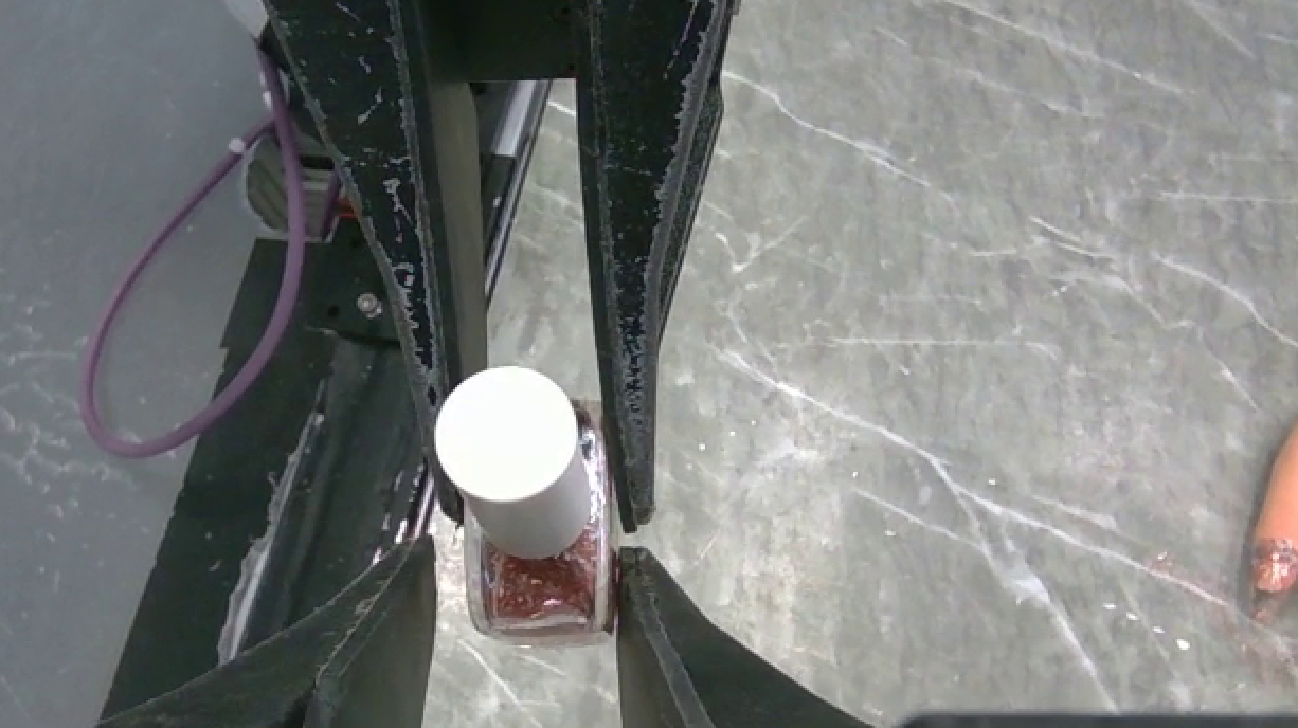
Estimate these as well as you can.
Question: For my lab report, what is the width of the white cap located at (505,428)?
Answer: Roughly 0.6 inches

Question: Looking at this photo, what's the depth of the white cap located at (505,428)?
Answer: Roughly 3.9 inches

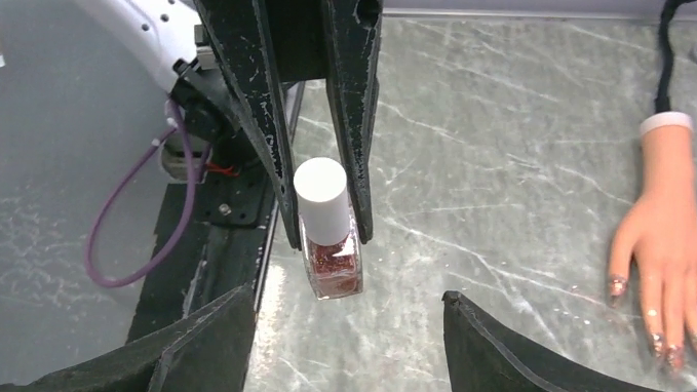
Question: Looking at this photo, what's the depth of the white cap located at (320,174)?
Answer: Roughly 5.2 inches

